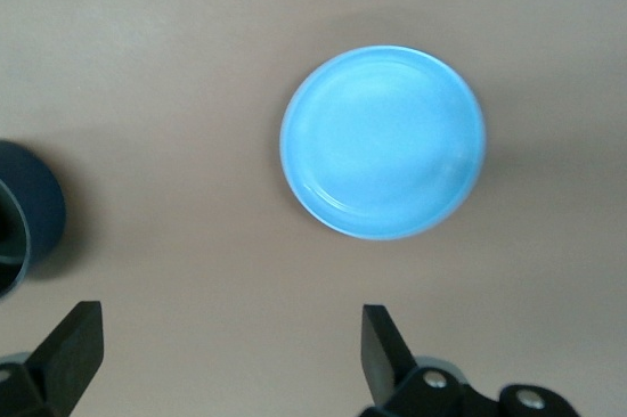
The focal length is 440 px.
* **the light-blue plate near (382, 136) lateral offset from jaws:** 5.3 inches to the right.
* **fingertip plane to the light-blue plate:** 11.8 inches.
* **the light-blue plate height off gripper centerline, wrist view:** 1.7 inches up.
